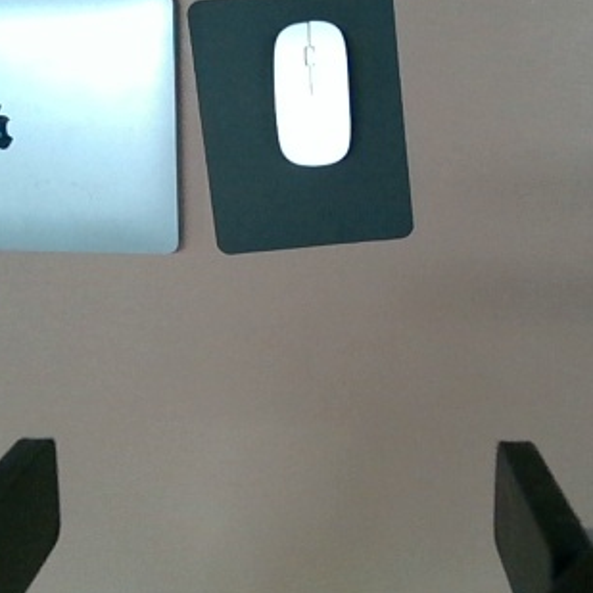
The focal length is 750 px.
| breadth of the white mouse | 5.7 centimetres |
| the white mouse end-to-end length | 11.2 centimetres |
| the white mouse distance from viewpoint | 57.9 centimetres |
